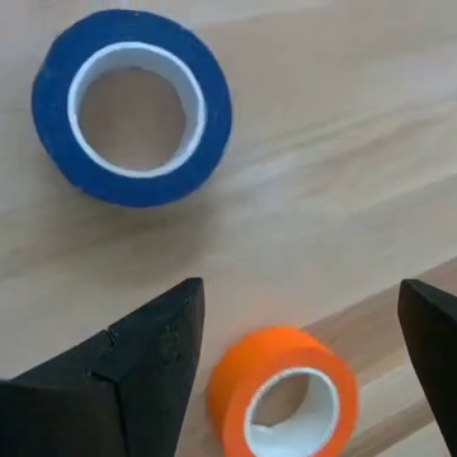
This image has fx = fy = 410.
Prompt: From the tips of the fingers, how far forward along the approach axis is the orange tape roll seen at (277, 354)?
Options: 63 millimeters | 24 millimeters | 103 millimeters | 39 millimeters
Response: 39 millimeters

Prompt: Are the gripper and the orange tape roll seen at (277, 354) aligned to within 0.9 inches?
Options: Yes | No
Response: No

